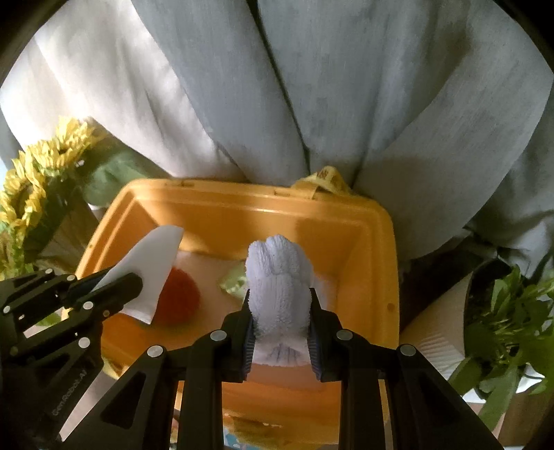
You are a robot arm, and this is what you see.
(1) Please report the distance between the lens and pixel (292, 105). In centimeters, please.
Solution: Around 13.3 cm
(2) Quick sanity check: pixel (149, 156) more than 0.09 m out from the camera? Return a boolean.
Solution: True
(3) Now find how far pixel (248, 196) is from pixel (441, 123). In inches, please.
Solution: Around 6.4 in
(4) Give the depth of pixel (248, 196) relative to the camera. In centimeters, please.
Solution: Around 18.9 cm
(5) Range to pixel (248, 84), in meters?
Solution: Around 0.112 m
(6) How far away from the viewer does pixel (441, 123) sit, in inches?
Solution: Around 2.8 in
